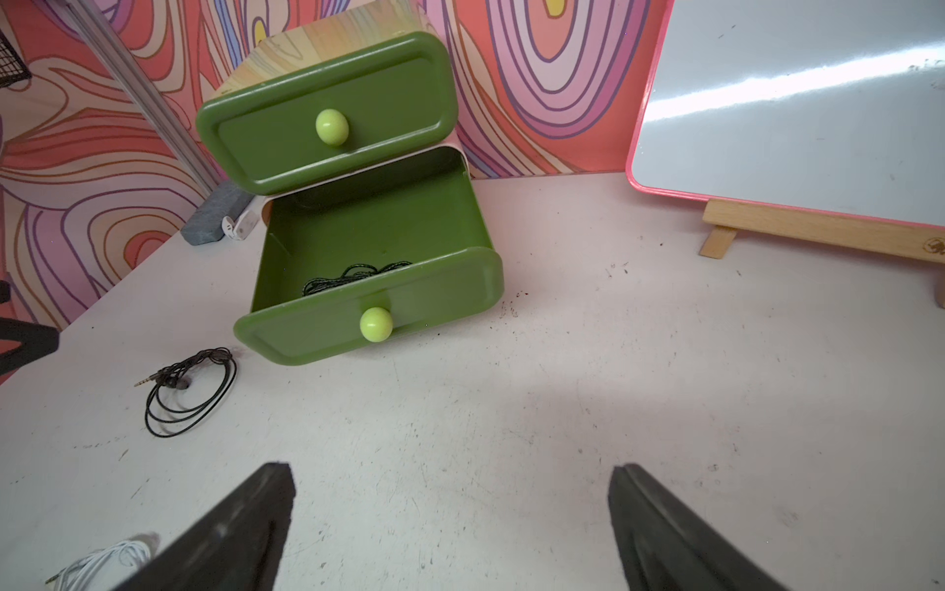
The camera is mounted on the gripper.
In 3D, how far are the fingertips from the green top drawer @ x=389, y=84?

26.8 centimeters.

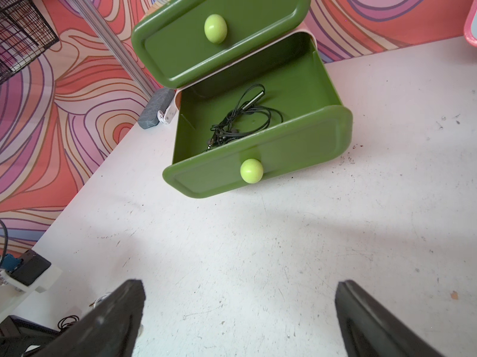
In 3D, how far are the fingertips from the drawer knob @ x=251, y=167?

12.8 centimeters.

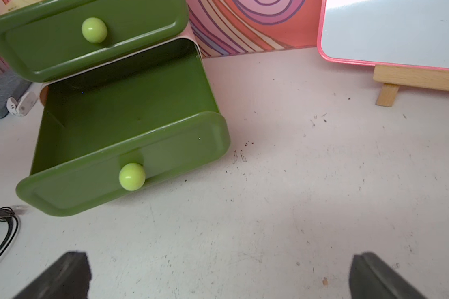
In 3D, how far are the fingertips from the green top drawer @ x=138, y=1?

27.6 centimeters.

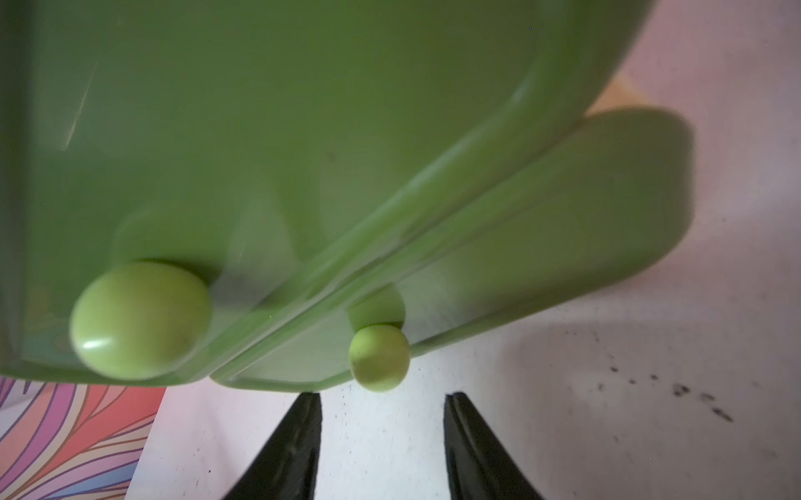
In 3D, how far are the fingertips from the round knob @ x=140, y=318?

7.4 centimeters.

